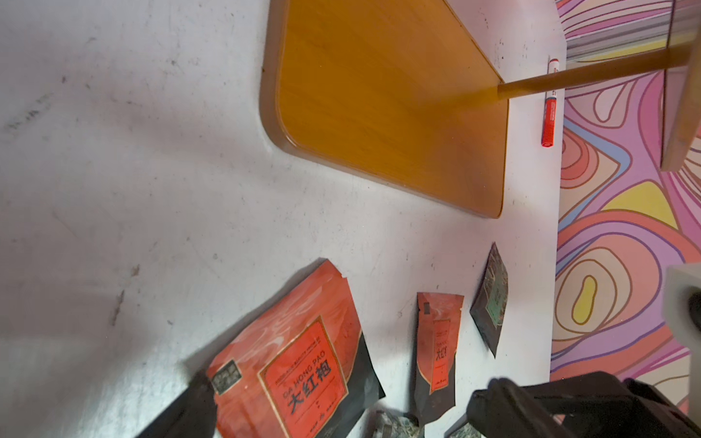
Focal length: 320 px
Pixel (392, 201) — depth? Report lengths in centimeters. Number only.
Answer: 20.9
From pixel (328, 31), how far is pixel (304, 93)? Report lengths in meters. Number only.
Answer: 0.034
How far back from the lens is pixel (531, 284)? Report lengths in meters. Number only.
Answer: 0.491
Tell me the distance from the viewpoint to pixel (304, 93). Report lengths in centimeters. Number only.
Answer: 13.9
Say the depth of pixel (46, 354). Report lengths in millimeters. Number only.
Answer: 88
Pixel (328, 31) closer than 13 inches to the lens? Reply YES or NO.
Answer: YES
